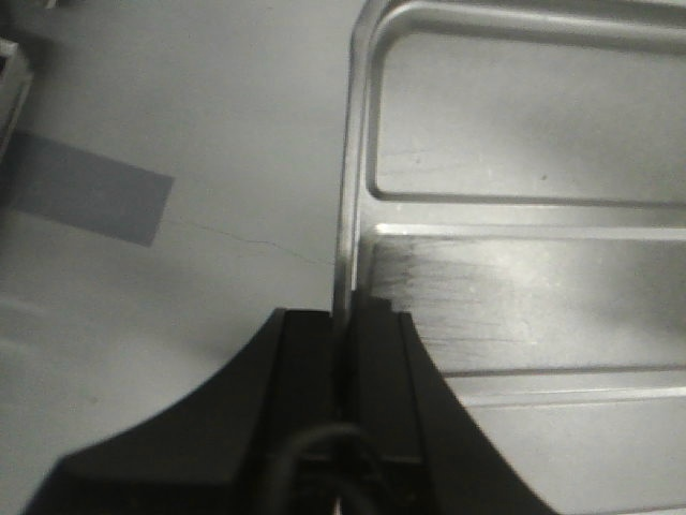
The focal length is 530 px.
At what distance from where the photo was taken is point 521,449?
158mm

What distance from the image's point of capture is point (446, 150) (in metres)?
0.147

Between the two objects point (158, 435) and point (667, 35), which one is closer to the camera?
point (158, 435)

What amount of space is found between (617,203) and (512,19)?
0.201 feet

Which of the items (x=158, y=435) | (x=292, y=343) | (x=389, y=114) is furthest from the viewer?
(x=389, y=114)

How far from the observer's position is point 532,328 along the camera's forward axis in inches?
6.09

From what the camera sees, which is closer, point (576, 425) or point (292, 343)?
point (292, 343)

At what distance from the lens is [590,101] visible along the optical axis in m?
0.155

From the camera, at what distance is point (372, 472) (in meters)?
0.073

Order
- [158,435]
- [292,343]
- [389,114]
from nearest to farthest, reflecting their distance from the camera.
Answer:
[158,435], [292,343], [389,114]

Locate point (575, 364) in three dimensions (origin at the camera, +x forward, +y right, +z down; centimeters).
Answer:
(15.8, 7.2, 3.9)

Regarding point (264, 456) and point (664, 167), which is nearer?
point (264, 456)

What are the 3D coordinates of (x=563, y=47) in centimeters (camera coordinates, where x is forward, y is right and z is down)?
(15.2, 6.6, -5.3)

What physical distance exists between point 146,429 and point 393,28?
0.112 meters

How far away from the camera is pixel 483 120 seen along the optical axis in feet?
0.491

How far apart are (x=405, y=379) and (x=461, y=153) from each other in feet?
0.253

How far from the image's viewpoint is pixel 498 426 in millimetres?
158

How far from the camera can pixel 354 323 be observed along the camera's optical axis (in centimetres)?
11.4

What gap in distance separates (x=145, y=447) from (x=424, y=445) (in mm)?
36

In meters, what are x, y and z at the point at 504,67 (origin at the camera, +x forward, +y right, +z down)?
(0.149, 0.048, -0.047)

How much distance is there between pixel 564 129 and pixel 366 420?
11.2 centimetres

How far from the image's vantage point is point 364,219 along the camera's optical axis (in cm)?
13.8

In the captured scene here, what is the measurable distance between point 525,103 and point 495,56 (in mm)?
16
